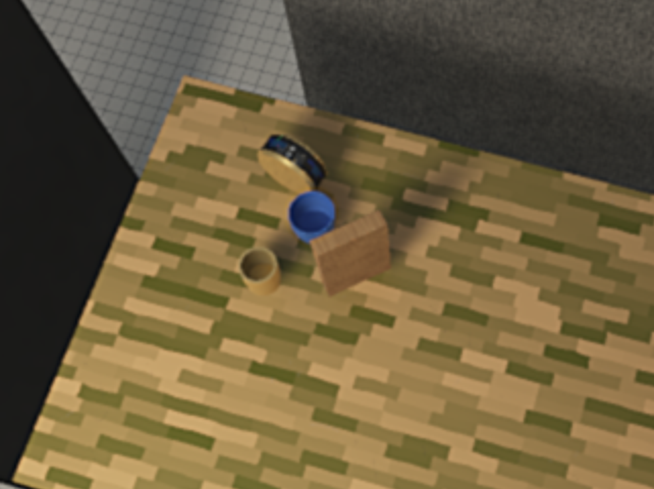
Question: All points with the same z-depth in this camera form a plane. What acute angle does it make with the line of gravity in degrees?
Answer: approx. 67°

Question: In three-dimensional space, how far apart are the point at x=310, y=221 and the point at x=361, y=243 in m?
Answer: approx. 0.158 meters

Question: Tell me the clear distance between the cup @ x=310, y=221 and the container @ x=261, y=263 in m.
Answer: approx. 0.041 meters

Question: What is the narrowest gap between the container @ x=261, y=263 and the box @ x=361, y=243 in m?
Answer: approx. 0.051 meters

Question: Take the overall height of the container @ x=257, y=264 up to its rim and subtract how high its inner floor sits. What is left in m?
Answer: approx. 0.046 meters

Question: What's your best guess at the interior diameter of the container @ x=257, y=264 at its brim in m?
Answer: approx. 0.041 meters

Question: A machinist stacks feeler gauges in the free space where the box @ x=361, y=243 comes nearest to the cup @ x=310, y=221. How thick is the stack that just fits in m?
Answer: approx. 0.045 meters

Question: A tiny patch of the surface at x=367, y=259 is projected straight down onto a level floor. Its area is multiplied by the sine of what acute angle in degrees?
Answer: approx. 0°

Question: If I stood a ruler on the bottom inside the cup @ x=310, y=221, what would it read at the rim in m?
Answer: approx. 0.043 meters

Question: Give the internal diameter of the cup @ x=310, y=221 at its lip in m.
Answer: approx. 0.055 meters

